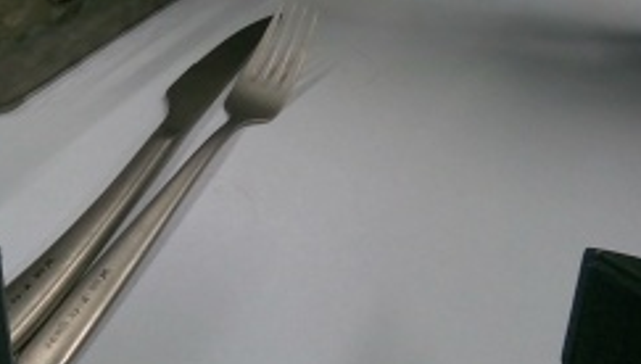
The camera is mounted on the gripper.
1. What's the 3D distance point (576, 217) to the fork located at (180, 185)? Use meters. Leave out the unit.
0.151
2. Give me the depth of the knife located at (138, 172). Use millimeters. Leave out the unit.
199
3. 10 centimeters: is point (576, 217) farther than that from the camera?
yes
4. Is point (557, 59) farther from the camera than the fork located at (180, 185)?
yes
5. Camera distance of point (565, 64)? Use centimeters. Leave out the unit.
32.6
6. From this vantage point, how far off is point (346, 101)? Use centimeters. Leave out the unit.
26.3
